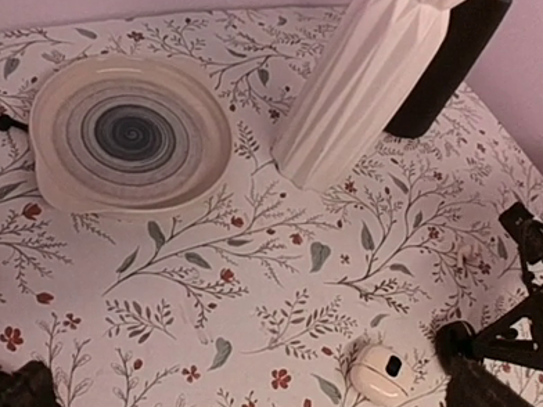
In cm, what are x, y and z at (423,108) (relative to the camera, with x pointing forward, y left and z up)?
(52.0, -17.6, 10.7)

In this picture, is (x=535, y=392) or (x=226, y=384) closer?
(x=226, y=384)

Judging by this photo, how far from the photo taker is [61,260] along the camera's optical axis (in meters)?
0.332

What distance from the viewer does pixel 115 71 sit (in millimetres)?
438

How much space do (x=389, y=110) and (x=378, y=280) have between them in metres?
0.158

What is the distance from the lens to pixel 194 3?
555 mm

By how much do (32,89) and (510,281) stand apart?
549mm

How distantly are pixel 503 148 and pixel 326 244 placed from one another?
38.2cm

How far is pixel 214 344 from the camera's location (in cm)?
34.3

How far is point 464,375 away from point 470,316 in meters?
0.391

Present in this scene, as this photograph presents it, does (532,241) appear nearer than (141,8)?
Yes

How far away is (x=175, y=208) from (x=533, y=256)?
0.293m

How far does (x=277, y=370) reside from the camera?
34.8cm

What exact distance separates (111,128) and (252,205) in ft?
0.478

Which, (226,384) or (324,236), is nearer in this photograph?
(226,384)

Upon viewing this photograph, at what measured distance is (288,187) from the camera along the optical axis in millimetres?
454

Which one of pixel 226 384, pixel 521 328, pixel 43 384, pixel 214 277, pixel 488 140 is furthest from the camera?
pixel 488 140

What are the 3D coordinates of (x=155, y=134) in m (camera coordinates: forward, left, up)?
(0.417, 0.105, 0.062)

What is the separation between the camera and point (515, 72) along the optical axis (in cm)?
68.4

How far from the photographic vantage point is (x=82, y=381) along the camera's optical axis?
0.955 ft

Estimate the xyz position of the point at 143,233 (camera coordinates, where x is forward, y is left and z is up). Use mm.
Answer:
(371, 103, -25)

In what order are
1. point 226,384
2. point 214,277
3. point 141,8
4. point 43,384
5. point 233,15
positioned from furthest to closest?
point 233,15 > point 141,8 > point 214,277 > point 226,384 > point 43,384

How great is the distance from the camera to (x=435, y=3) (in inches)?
11.76
